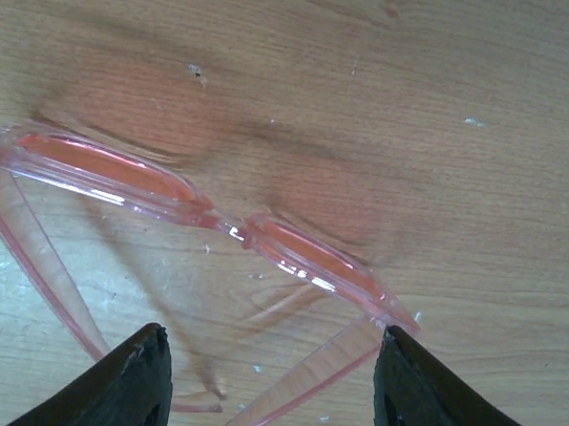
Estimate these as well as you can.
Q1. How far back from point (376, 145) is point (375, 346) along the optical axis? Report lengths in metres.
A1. 0.038 metres.

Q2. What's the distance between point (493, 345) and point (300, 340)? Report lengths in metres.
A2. 0.097 metres.

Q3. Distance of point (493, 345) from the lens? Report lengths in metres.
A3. 0.204 metres.

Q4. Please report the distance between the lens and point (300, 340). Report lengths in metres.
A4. 0.184 metres.

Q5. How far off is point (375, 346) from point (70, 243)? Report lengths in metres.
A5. 0.138 metres.

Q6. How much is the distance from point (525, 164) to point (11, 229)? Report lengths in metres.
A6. 0.199 metres.

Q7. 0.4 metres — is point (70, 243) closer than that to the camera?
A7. Yes.

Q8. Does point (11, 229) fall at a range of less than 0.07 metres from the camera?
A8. No.

